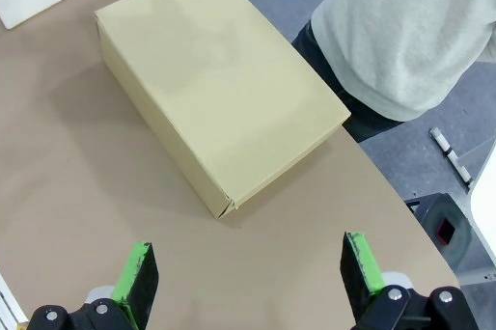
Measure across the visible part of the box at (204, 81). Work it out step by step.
Real size ~ 23.3 cm
Edges: (149, 123), (275, 29)
Size in the image = sqrt((275 - 149)**2 + (123 - 29)**2) = 157 px
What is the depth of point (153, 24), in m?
0.472
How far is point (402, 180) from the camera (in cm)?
156.0
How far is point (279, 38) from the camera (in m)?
0.496
